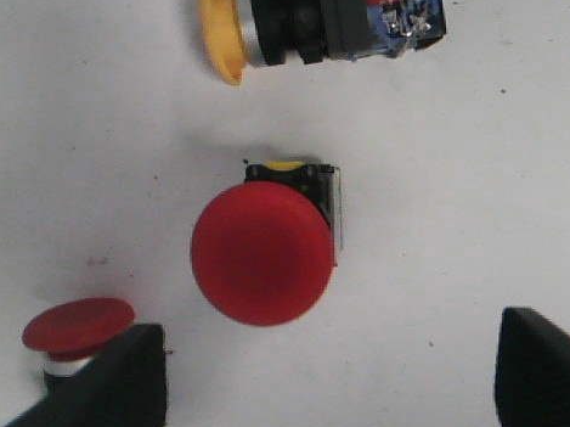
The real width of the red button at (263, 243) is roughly 3.7cm.
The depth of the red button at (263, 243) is 15.4cm.
